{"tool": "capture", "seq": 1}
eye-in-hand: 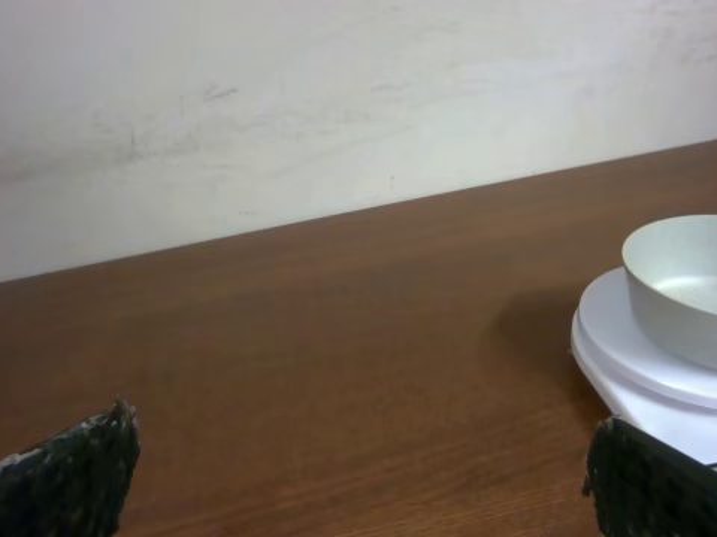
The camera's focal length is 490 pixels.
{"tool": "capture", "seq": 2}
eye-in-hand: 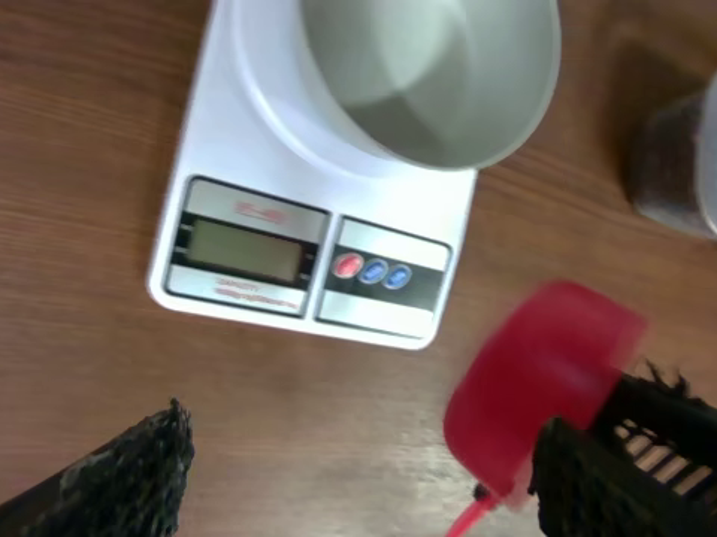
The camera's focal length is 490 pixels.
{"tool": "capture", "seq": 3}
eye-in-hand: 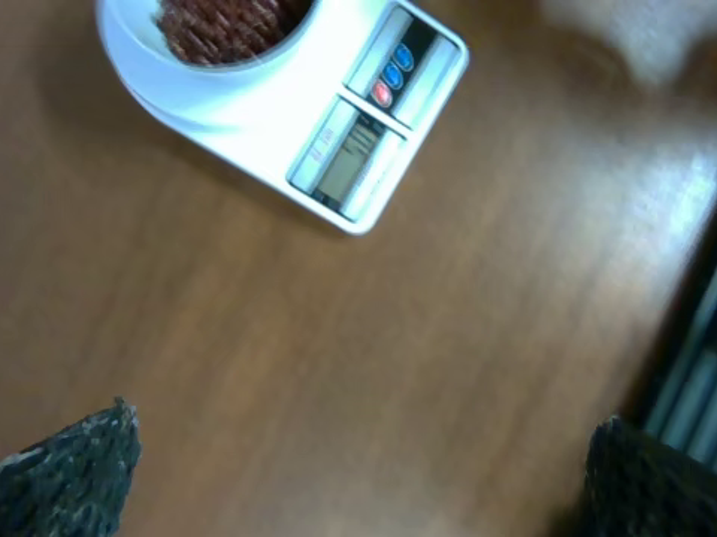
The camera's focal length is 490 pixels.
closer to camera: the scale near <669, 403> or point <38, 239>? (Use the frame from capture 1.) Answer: The scale near <669, 403>
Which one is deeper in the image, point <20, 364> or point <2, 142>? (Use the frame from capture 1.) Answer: Point <2, 142>
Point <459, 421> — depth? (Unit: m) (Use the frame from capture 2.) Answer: 0.136 m
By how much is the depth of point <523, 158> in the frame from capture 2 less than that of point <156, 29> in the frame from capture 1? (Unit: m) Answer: 0.194 m
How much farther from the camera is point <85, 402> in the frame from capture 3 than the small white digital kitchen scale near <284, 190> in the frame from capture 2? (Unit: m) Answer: 0.095 m
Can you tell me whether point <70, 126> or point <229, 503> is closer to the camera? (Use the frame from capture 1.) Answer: Point <229, 503>
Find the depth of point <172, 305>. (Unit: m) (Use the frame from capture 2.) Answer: 0.223 m
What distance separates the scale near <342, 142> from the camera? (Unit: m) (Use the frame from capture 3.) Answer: 0.319 m
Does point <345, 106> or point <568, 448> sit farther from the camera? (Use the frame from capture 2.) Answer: Point <345, 106>
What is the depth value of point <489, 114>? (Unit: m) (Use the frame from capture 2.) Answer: 0.229 m
